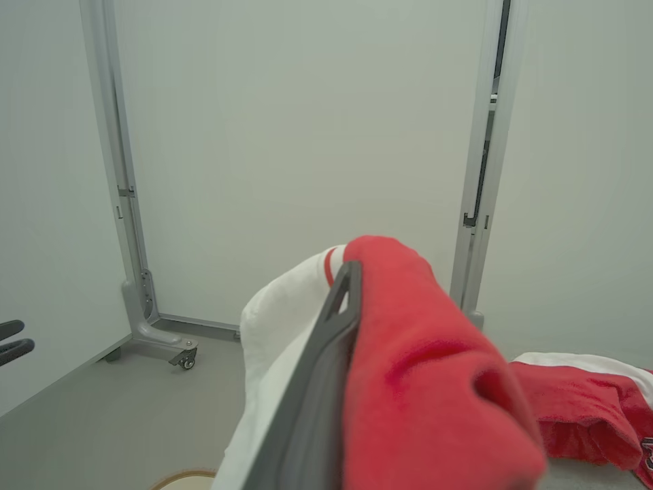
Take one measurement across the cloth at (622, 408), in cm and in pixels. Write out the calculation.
True size ≈ 9.7 cm
Edge pixels: (604, 464), (636, 367)
Size in the image = sqrt((636 - 604)^2 + (464 - 367)^2) = 102 px
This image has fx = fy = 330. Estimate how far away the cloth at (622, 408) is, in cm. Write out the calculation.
Distance = focal length * true size / size in the image = 330 * 9.7 / 102 = 31.4 cm
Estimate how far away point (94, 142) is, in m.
0.83
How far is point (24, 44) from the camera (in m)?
0.66
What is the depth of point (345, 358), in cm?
7.7
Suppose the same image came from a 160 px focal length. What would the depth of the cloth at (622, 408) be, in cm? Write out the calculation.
Distance = focal length * true size / size in the image = 160 * 9.7 / 102 = 15.2 cm
